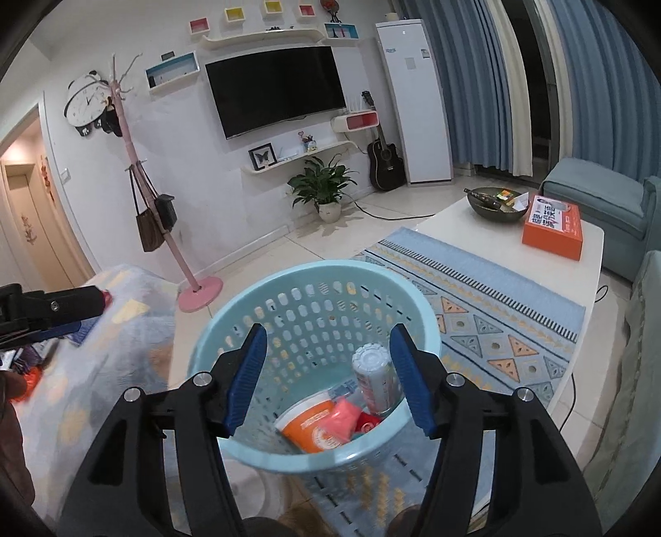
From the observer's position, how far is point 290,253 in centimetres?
176.9

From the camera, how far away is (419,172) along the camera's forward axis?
7.392ft

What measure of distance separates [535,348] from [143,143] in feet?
6.88

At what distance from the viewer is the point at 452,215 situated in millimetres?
872

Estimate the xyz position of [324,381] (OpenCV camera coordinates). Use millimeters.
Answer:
(-12, 199, 418)

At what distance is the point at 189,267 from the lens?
66.33 inches

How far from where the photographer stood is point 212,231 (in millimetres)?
1708

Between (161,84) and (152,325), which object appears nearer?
(152,325)

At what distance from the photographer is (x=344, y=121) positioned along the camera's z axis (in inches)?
72.97

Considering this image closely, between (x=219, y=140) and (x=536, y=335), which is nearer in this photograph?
(x=536, y=335)

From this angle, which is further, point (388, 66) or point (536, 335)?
point (388, 66)

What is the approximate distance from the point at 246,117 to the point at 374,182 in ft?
4.39

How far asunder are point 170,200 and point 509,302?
1.68 meters

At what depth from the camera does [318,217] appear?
2140 mm

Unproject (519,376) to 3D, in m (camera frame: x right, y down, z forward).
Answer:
(0.349, 0.200, 0.342)

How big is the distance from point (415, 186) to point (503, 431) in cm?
253.4

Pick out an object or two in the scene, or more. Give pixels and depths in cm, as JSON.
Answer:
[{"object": "white-capped bottle", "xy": [374, 378], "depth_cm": 28.6}, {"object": "white coffee table", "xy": [517, 256], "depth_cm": 59.6}, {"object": "pale blue perforated plastic basket", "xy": [314, 355], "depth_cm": 41.0}, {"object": "orange paper cup", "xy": [310, 428], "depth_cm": 31.2}, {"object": "pink plastic packet", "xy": [345, 417], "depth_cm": 32.3}]

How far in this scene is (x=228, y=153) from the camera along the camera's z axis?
1.57m
